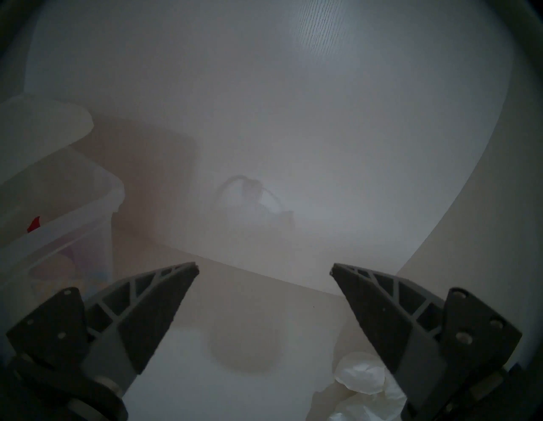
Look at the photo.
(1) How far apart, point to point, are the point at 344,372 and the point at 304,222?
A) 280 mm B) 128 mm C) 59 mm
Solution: A) 280 mm
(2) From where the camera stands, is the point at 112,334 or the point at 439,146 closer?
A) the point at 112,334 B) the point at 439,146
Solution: A) the point at 112,334
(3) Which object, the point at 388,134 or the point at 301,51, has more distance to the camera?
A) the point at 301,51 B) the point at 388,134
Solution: B) the point at 388,134
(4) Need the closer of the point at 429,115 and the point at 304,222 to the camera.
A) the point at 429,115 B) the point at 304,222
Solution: A) the point at 429,115
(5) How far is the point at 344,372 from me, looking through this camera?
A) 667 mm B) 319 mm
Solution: B) 319 mm
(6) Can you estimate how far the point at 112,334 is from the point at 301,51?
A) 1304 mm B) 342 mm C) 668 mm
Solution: B) 342 mm
